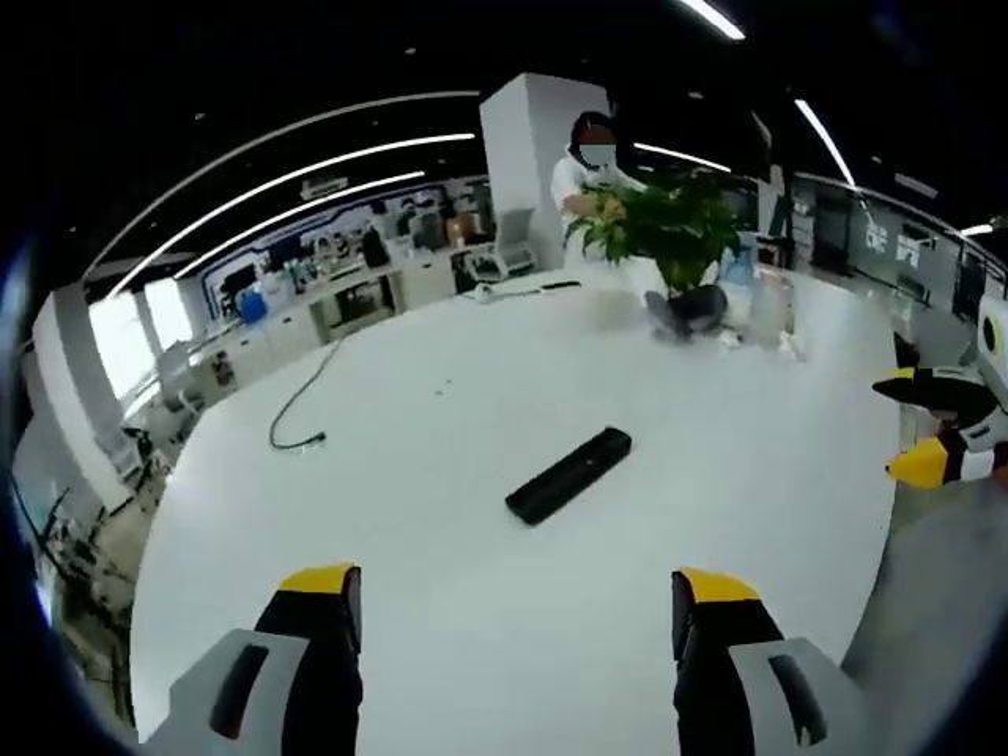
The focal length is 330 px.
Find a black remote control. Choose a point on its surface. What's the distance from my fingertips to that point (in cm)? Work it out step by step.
Where the fingertips would meet: at (515, 533), depth ≈ 12.4 cm
Black remote control: at (569, 474), depth ≈ 32.1 cm
Ahead = object depth − fingertip depth = 32.1 − 12.4 = 19.7 cm
Right of the fingertips ≈ 4.9 cm
Down from the fingertips ≈ 1.8 cm
Straight-line distance = √(ahead² + right² + down²) = √(19.7² + 4.9² + 1.8²) = 20.4 cm
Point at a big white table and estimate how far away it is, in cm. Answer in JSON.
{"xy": [427, 474], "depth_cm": 36.7}
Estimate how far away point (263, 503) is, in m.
0.35
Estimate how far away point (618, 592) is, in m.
0.22
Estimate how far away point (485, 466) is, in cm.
36.5
